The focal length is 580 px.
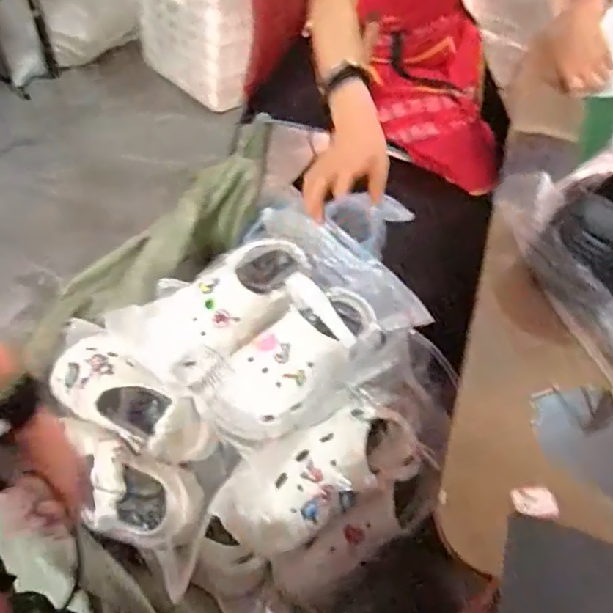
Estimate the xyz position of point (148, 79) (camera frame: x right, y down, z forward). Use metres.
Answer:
(-0.539, -0.772, 1.911)

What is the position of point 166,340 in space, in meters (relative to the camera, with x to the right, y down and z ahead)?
(-0.175, 0.042, 0.707)

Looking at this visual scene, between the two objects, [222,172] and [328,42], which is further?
[328,42]

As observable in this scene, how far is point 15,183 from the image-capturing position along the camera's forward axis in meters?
1.542

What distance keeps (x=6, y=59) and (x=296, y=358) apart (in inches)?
67.28

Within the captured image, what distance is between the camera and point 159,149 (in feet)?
5.684

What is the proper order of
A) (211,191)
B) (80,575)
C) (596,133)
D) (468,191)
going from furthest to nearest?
(468,191) → (596,133) → (211,191) → (80,575)

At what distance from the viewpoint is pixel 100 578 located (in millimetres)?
668

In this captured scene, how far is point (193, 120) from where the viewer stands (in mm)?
1860

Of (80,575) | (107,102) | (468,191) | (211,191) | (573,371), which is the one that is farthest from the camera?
(107,102)

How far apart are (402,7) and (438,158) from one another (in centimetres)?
27.7

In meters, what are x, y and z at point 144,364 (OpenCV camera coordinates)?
(-0.205, 0.073, 0.715)

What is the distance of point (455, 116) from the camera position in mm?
1142

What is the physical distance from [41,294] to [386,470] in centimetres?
101.2

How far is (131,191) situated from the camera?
157.2cm

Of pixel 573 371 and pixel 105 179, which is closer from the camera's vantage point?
pixel 573 371

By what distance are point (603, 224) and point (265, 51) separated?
763mm

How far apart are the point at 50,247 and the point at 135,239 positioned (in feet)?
2.267

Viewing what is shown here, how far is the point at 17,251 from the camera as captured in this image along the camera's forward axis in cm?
142.3

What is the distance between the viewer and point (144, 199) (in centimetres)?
152.8

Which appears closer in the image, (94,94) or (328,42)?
(328,42)

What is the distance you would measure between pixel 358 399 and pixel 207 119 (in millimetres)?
1398

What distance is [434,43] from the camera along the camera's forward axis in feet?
3.801
